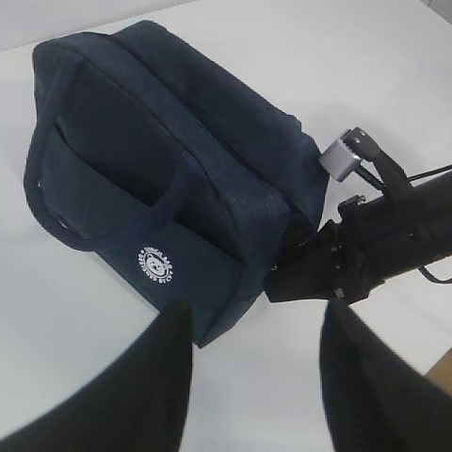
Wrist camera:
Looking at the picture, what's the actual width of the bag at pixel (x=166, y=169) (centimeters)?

around 21.4 centimeters

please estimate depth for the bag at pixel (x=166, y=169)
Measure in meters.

around 0.302 meters

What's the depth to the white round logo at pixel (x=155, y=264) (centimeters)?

around 35.3 centimeters

